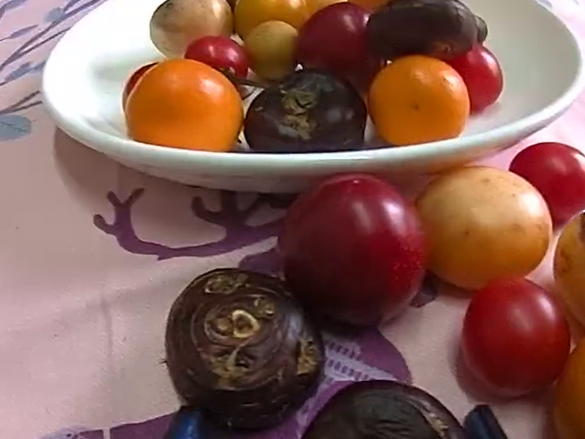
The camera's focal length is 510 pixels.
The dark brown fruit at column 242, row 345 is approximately 4 cm in width.
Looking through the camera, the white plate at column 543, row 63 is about 21 cm away.
